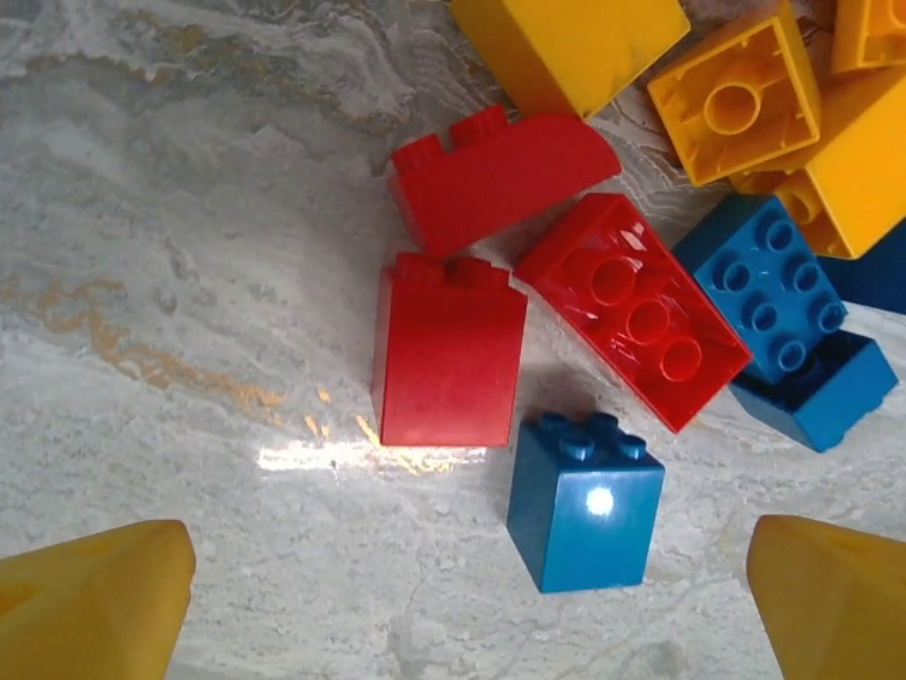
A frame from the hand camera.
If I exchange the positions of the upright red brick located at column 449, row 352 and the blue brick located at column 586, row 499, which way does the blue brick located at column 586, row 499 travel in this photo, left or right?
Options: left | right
left
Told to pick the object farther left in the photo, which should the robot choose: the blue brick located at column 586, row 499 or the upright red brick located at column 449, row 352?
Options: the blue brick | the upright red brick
the upright red brick
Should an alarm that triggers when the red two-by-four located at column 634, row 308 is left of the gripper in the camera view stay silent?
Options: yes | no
yes
